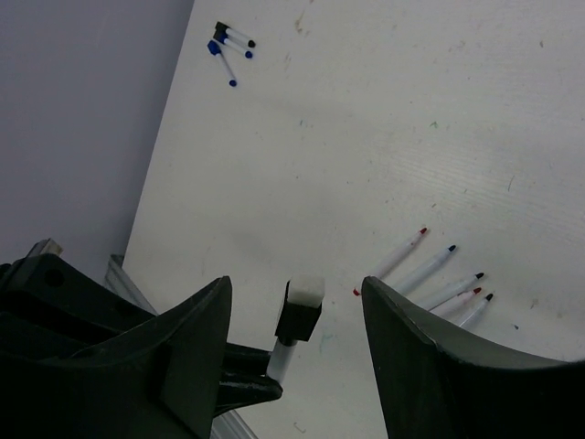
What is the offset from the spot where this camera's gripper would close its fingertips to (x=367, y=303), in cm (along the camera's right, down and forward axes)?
(2.7, 1.2, -1.3)

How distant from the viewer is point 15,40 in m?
0.521

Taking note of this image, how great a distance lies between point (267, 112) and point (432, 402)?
1.401 ft

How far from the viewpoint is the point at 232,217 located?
478mm

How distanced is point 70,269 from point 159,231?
0.479 metres

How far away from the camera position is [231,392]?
16.4 centimetres

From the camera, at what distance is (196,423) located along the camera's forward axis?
0.316 feet

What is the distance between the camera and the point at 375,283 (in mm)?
130

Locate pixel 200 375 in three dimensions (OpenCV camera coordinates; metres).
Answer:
(-0.028, 0.042, 0.100)

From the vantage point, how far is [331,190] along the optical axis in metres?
0.370

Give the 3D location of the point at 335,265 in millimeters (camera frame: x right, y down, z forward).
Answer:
(35, 40, 357)

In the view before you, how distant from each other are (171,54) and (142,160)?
20.8 centimetres

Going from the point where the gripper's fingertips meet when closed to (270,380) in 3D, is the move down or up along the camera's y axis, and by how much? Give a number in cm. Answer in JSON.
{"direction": "down", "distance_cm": 5.5}

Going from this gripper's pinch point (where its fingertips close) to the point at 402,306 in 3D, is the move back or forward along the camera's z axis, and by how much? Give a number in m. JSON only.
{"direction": "back", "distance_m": 0.043}

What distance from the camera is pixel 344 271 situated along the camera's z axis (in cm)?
34.9

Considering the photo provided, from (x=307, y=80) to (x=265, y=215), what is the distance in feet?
0.540

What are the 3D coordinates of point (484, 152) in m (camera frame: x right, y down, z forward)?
(0.142, -0.056, 0.273)

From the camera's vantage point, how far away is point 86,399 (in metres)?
0.048

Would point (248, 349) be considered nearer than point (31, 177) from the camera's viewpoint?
Yes

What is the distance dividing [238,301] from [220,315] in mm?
335

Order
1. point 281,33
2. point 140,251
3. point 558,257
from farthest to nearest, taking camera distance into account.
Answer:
point 140,251
point 281,33
point 558,257

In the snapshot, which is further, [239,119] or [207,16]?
[207,16]

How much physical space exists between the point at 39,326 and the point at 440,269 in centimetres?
26.0

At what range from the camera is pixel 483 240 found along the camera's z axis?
0.875 feet

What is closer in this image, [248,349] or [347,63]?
[248,349]

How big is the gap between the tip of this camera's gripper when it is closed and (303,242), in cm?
24.0

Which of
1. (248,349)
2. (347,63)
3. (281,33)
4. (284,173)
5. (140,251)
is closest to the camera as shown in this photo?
(248,349)
